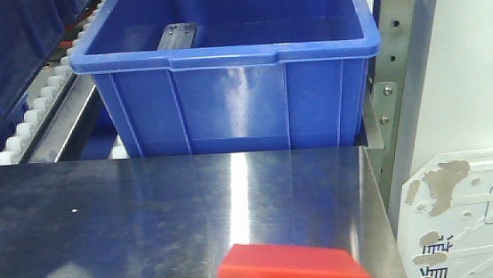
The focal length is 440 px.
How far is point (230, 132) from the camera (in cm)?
58.7
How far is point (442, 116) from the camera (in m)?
0.832
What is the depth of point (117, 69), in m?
0.503
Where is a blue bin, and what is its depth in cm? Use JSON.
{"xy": [270, 77], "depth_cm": 52.3}
